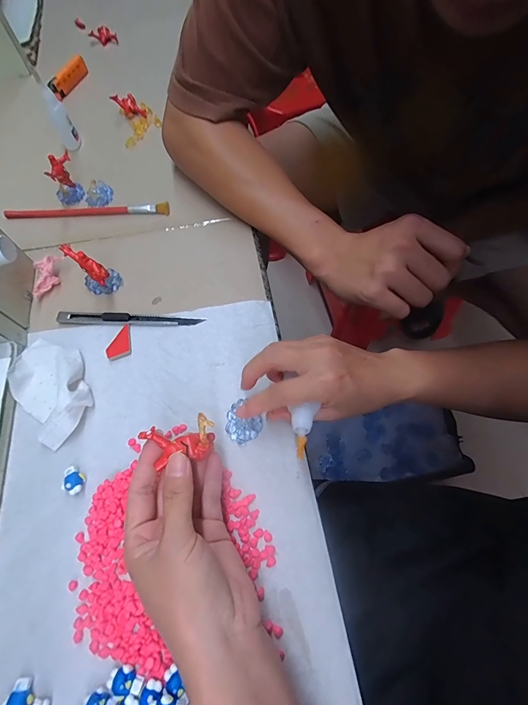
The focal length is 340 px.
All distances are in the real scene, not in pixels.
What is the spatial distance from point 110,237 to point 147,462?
0.925 ft

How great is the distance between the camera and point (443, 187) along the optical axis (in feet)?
1.632

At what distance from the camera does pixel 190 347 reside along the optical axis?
32.5 centimetres

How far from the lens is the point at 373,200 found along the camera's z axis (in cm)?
59.3

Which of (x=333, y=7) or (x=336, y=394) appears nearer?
(x=336, y=394)

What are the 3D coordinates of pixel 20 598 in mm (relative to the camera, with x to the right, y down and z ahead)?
(-179, 180, 247)

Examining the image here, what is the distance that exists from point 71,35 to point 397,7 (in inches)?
22.92

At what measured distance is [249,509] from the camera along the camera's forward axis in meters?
0.263

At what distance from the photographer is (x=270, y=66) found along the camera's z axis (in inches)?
13.54

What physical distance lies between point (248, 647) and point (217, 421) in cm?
15.5

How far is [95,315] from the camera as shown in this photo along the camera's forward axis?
341 mm

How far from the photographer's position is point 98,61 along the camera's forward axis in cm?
57.5

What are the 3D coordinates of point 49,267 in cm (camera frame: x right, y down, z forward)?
(-22.4, -8.8, 35.3)

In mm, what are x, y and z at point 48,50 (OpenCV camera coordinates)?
(-359, -504, 561)

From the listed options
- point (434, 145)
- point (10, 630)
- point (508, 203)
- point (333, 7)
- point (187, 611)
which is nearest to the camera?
point (187, 611)

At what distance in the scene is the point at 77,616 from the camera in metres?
0.240

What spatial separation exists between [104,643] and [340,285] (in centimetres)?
33.9

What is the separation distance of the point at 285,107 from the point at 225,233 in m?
0.682

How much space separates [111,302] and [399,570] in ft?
1.285

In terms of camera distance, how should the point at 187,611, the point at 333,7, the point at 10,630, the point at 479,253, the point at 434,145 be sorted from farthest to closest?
the point at 479,253 > the point at 434,145 > the point at 333,7 > the point at 10,630 > the point at 187,611

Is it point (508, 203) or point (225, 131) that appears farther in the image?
point (508, 203)

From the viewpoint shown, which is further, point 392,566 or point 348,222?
point 348,222

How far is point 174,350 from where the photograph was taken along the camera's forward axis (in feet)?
1.063
